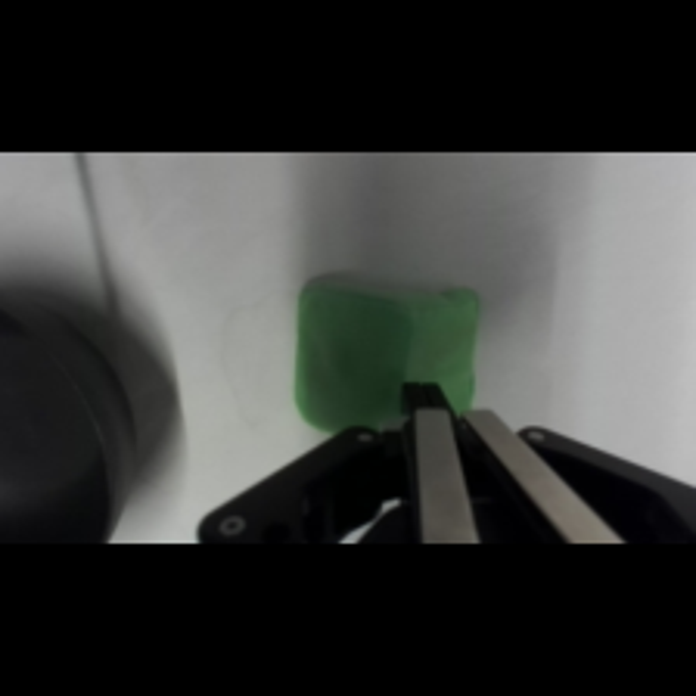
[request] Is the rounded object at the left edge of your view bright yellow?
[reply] No, it's black
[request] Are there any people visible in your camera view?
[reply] No, none are visible
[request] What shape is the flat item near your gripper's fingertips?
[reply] Roughly square with rounded corners
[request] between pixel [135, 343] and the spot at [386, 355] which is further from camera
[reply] Farther: pixel [135, 343]
